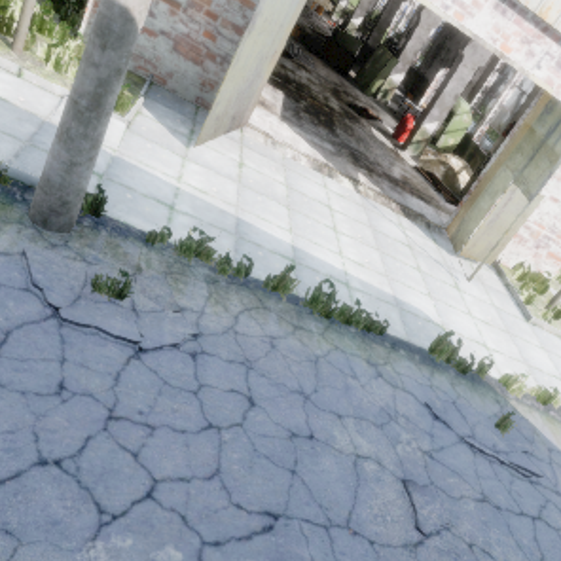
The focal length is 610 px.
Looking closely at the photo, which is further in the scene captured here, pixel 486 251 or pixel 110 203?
pixel 486 251

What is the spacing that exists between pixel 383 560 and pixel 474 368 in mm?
5017

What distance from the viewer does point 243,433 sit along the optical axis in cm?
606

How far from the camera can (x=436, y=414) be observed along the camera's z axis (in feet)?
26.2

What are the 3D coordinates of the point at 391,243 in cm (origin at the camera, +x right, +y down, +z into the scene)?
(238, -73, 1268)

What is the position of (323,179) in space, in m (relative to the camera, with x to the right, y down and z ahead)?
(1.03, -2.20, 13.82)

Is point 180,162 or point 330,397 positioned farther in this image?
point 180,162

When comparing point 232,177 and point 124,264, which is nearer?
point 124,264

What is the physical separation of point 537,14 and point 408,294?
653 cm

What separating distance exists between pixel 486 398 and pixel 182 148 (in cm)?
675

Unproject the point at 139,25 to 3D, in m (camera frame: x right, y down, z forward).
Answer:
(-1.32, -2.43, 6.39)

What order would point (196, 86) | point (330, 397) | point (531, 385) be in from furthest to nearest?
1. point (196, 86)
2. point (531, 385)
3. point (330, 397)

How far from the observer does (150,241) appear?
8.16m

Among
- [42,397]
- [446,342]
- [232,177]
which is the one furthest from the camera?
[232,177]

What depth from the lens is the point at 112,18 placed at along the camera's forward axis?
6242 mm

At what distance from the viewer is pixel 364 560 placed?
5391mm

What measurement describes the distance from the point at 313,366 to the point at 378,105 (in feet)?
61.6

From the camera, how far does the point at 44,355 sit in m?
5.75

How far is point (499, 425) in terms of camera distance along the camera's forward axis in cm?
844

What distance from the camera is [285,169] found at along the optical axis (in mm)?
13067

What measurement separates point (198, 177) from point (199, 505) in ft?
21.5

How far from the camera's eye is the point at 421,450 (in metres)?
7.21

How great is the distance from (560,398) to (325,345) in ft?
15.9
